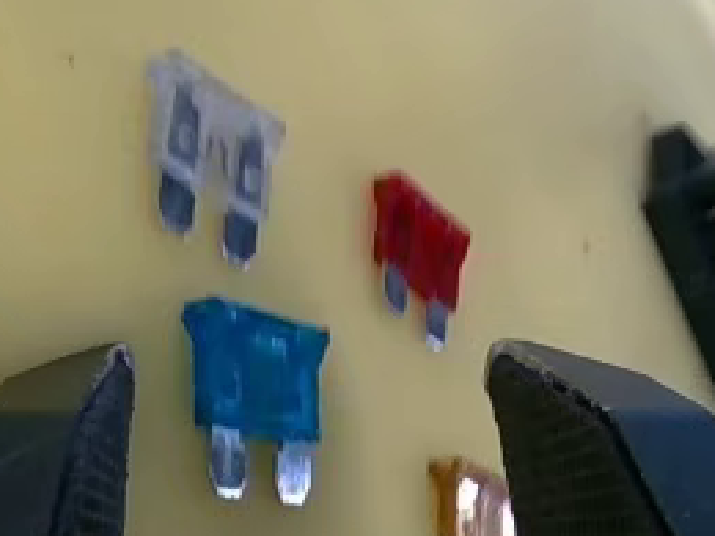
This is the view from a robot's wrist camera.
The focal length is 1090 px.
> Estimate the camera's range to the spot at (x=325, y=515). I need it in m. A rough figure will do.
0.11
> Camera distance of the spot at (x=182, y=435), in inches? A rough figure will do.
4
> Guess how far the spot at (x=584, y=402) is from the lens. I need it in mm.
80
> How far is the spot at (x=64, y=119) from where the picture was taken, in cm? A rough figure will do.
10
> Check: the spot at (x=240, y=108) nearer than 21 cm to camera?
yes
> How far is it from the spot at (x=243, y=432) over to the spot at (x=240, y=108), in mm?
38
